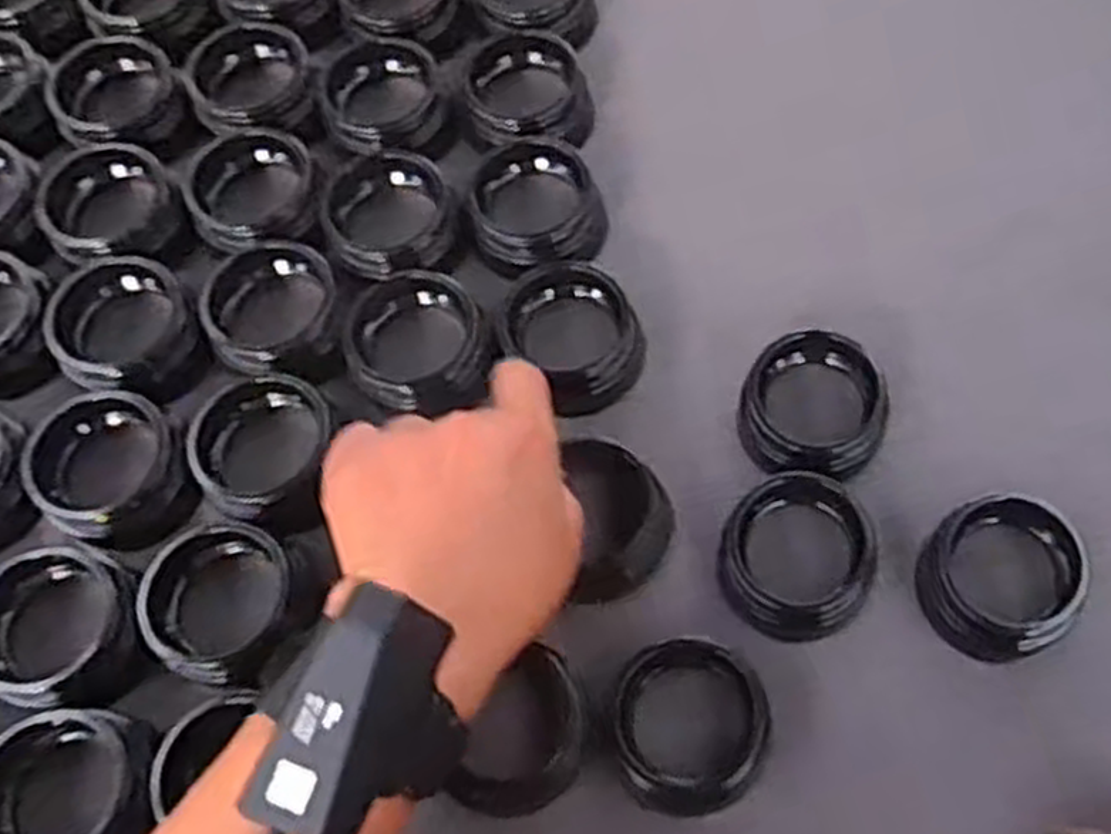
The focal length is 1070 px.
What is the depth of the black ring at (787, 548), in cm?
45.8
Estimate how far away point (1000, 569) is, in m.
0.427
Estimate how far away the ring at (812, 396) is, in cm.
48.1
